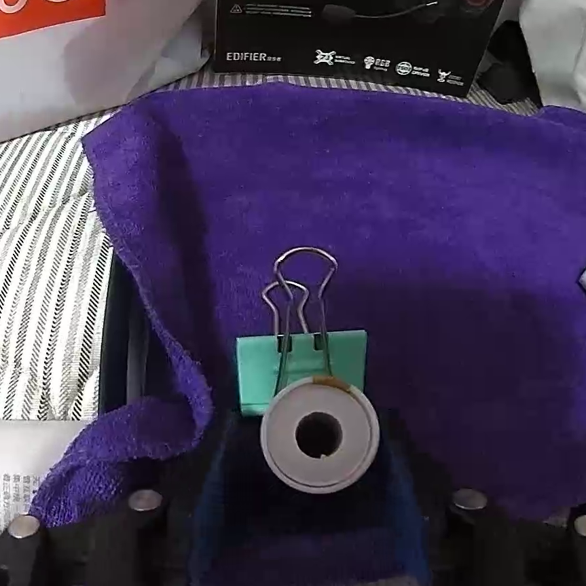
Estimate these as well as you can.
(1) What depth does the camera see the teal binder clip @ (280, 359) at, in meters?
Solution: 0.125 meters
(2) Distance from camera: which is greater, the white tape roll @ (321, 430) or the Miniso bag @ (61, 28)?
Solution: the Miniso bag
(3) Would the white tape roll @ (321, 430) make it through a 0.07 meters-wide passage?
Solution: yes
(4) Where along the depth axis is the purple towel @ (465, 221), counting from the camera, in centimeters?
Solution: 19.9 centimeters
